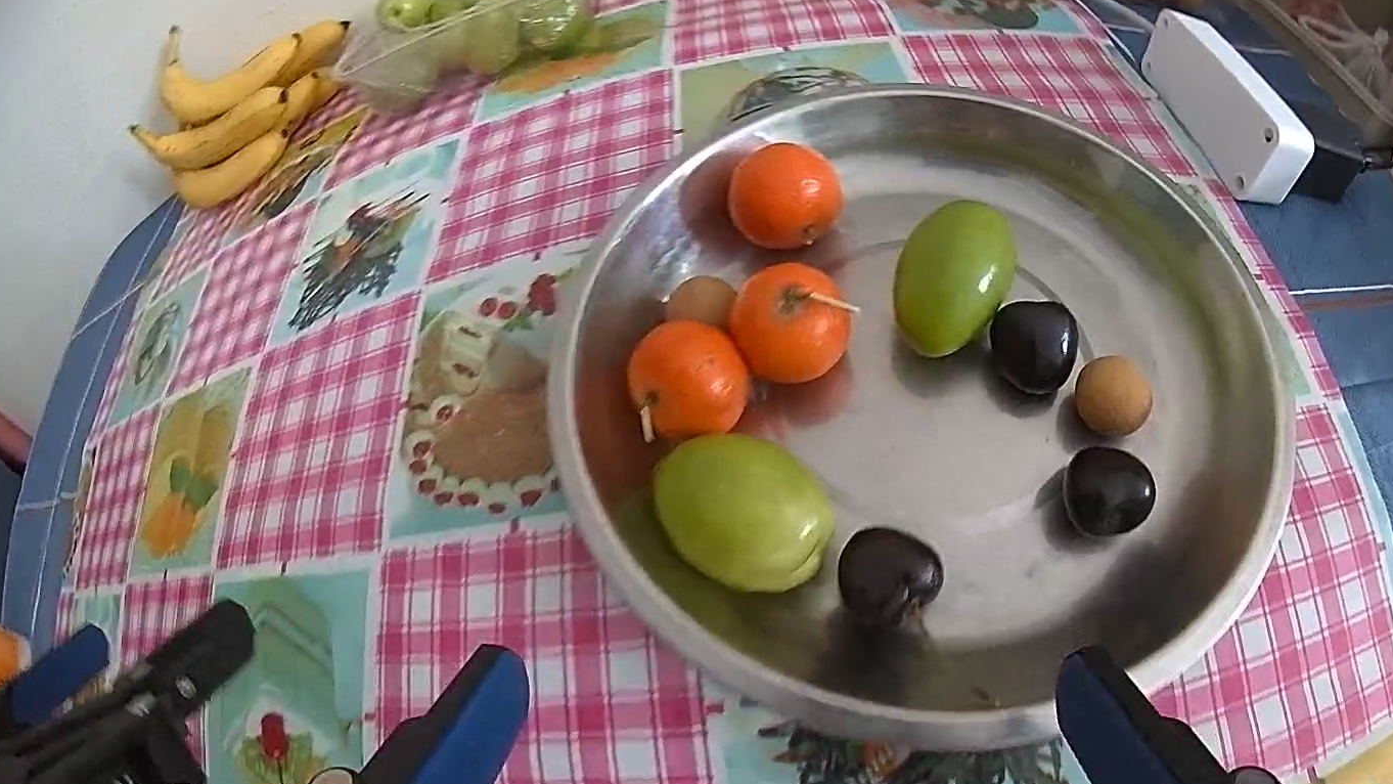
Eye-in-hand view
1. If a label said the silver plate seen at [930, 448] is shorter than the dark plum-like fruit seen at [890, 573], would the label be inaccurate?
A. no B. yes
B. yes
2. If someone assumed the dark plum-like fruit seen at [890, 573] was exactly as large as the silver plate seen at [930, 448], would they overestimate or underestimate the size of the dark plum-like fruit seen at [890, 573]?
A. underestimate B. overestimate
B. overestimate
